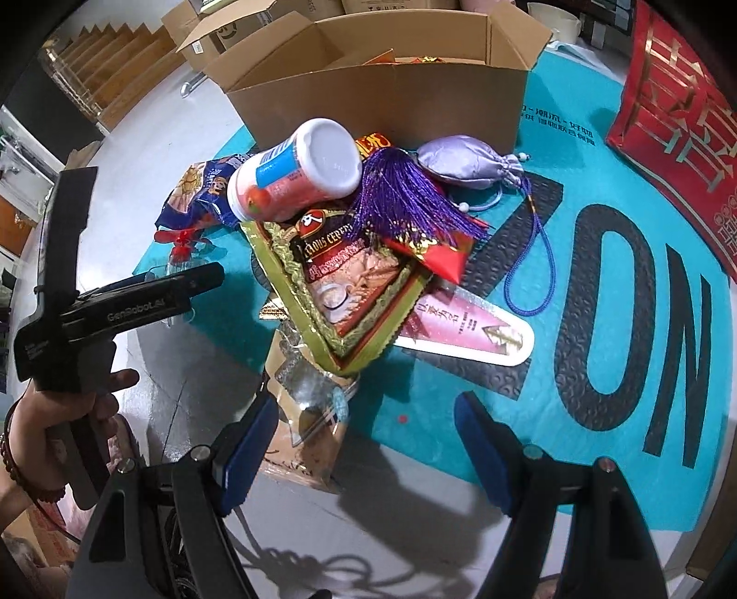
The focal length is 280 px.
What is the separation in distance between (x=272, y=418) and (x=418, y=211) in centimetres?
12.1

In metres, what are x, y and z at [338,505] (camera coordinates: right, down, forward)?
(-0.017, 0.111, 0.142)

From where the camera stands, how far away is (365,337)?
0.13 m

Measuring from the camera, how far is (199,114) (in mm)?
367

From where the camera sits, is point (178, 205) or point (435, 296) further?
point (178, 205)

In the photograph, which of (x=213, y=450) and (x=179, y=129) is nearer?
(x=213, y=450)

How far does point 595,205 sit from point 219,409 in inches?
12.89

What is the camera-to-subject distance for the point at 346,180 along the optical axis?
142mm

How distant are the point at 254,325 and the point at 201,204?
0.354 feet

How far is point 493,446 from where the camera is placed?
0.243 feet

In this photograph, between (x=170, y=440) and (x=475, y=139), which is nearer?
(x=475, y=139)

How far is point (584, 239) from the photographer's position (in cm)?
15.2

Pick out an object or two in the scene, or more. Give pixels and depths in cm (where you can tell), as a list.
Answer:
- purple tassel (406, 198): 14.2 cm
- pink bookmark (465, 327): 14.6 cm
- red bag (682, 120)
- open cardboard box (383, 92): 15.0 cm
- cereal sachet (350, 281): 13.9 cm
- lilac pouch (470, 161): 14.8 cm

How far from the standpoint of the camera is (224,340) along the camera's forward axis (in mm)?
189

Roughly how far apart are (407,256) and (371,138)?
0.10m

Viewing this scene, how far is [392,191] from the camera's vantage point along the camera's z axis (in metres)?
0.14

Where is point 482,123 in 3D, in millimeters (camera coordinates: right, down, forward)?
(85, -143, 158)

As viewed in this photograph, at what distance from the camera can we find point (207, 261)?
213mm
